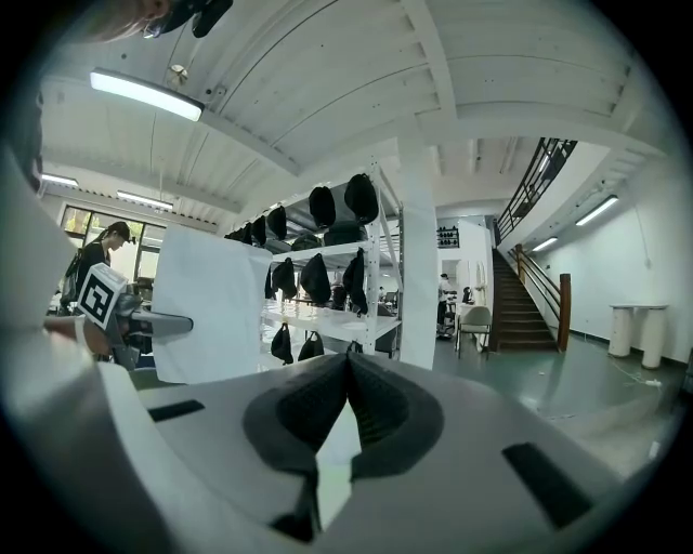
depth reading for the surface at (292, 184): 1.99 m
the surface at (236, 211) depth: 2.97 m
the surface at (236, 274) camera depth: 0.27 m
